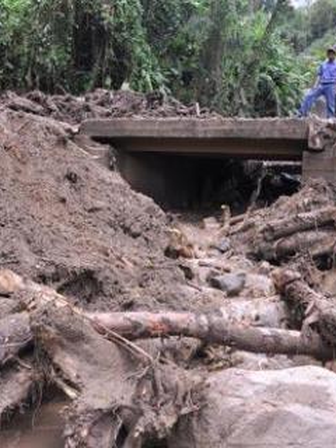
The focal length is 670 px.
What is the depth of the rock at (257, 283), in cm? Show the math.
Edges: (243, 291), (275, 290)
Real size ≈ 28.1 cm
Apparent size = √((275 - 243)² + (291 - 290)²) = 32 px
Depth = focal length · real size / apparent size = 670 · 28.1 / 32 = 588.3 cm
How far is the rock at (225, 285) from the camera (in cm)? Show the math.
Edges: (207, 279), (246, 279)
Real size ≈ 33.6 cm
Apparent size = 246 - 207 = 39 px
Depth = focal length · real size / apparent size = 670 · 33.6 / 39 = 577.2 cm
